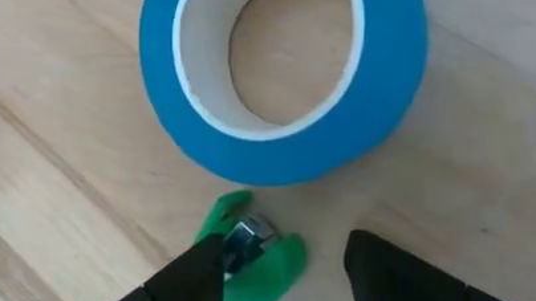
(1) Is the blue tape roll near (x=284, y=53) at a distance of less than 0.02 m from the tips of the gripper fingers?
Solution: no
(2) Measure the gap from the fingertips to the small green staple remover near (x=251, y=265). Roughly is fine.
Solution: About 1 cm from the small green staple remover near (x=251, y=265).
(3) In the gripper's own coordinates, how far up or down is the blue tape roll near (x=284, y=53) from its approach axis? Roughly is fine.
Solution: The TCP, moving up or down in the gripper's frame to center on the blue tape roll near (x=284, y=53), needs to go 5 cm up.
